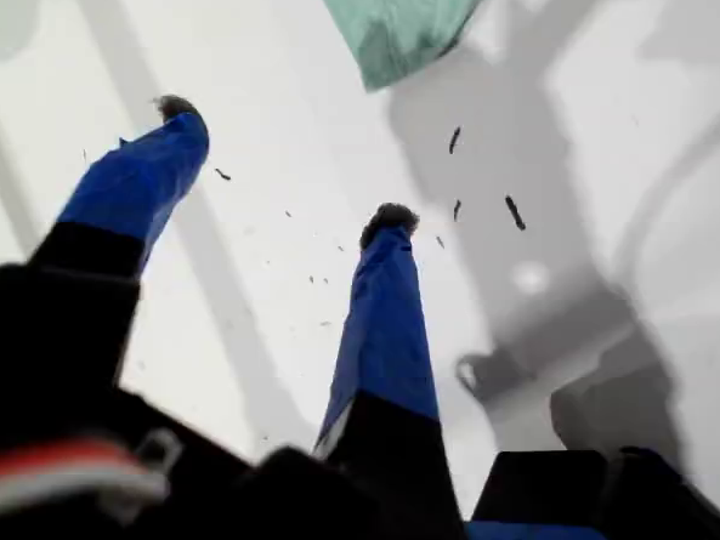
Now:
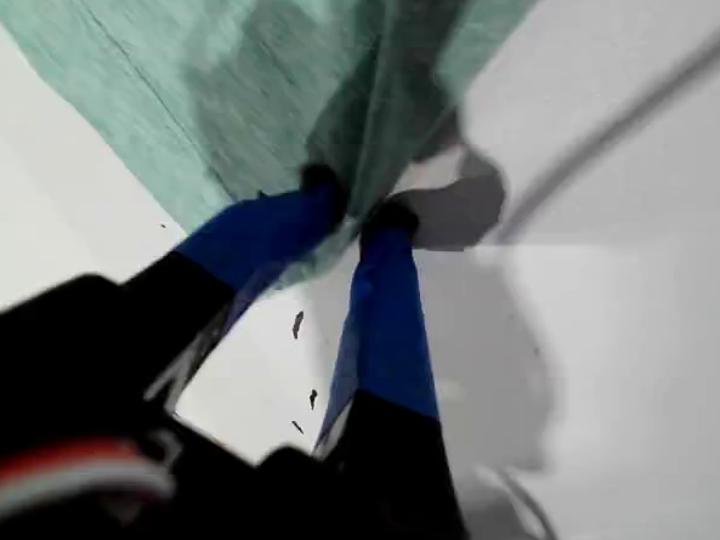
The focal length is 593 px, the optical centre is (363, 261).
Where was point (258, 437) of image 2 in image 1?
[437, 282]
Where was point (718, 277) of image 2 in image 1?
out of view
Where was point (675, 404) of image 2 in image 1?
out of view
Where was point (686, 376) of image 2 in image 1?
out of view
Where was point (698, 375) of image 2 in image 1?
out of view
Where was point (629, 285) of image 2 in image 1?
out of view
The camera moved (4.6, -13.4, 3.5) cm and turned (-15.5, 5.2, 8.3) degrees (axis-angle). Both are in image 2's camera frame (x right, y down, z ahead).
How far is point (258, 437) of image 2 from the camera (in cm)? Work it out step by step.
Match in image 1: (437, 282)
Lens distortion: small
With the camera's turn undone = (437, 282) rotated by (15.5, -5.2, -8.3) degrees = (374, 112)
Shift in y = 112 - 437 = -325 px
Pixels from centre = 112 - 261 = -149 px
Depth = (focal length · move down - pixels from centre · move ahead) / shift = (593 · (-13.4) - (-149) · 3.5) / (-325) = (-7946.2 - (-521.5)) / (-325) = -7424.7 / (-325) = 22.8 cm
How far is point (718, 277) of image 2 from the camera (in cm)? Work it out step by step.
Match in image 1: out of view, so can't triangulate
Depth by eye ≈ 13.4 cm
